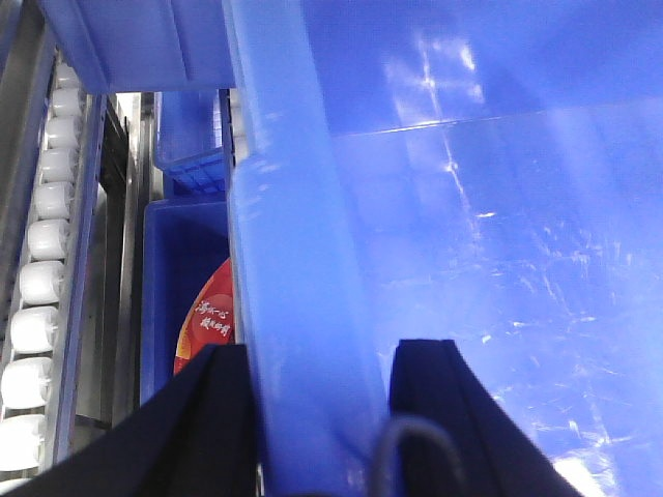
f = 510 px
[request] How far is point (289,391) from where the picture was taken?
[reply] 0.094 metres.
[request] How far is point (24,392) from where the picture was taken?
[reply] 0.347 metres.
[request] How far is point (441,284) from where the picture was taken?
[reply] 0.279 metres.
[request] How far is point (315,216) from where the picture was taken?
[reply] 0.115 metres.
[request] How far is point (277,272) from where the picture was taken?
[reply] 0.110 metres.
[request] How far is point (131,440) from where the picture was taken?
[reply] 0.073 metres.
